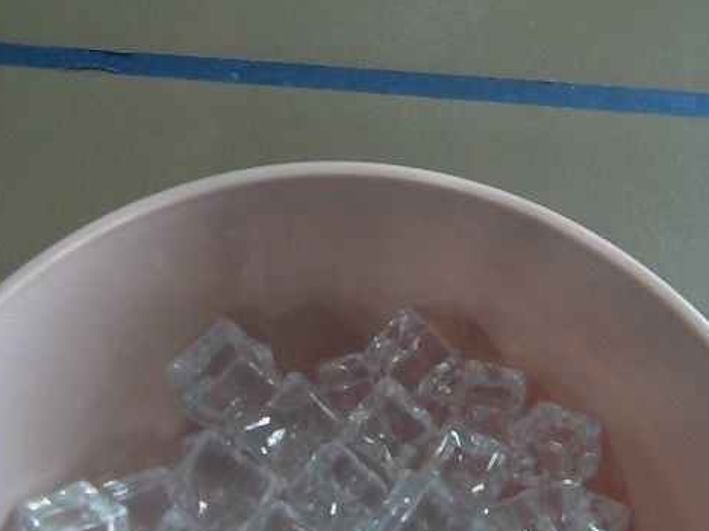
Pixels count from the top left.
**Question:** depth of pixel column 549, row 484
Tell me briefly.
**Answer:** Roughly 18.3 cm.

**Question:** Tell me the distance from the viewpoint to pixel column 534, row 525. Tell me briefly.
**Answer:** Depth: 18.0 cm.

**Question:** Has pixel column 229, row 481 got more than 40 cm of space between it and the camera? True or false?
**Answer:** false

